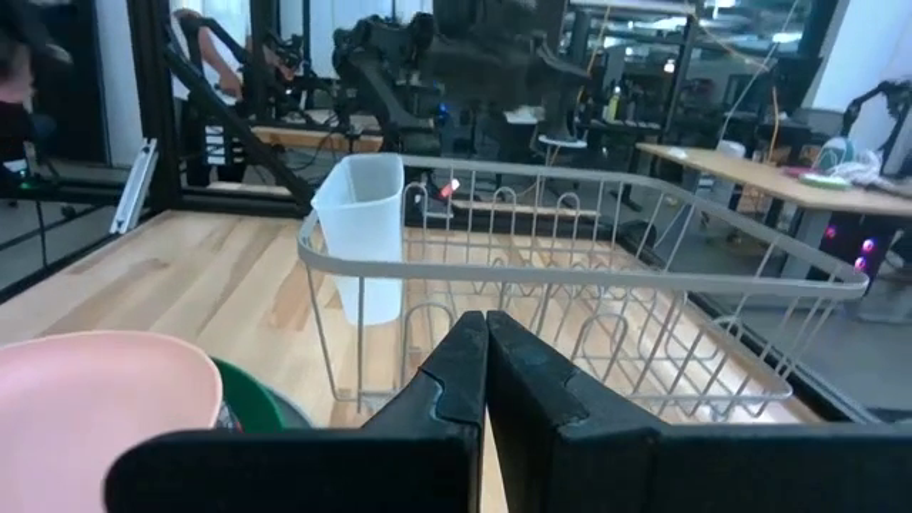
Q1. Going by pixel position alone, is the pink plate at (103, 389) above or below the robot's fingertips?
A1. below

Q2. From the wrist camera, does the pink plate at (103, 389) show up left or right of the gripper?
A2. left

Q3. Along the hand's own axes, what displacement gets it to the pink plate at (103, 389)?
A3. 8.9 in to the left, 4.8 in down, 5.4 in forward

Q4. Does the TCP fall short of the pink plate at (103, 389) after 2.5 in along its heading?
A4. yes

